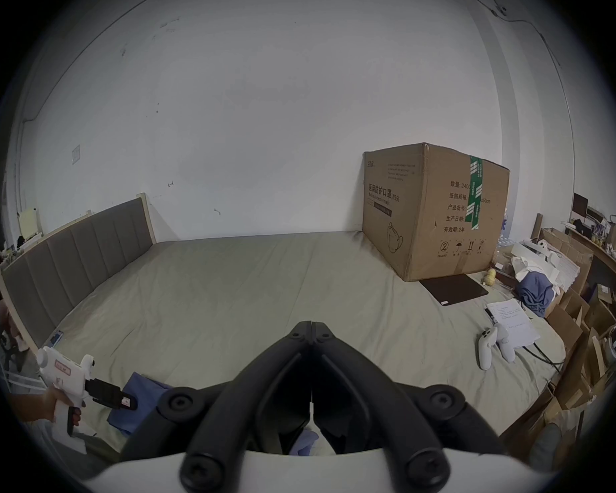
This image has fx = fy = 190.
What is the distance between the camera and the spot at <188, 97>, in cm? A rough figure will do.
79cm
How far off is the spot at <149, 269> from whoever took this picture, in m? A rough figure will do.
0.75m
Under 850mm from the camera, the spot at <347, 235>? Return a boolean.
False
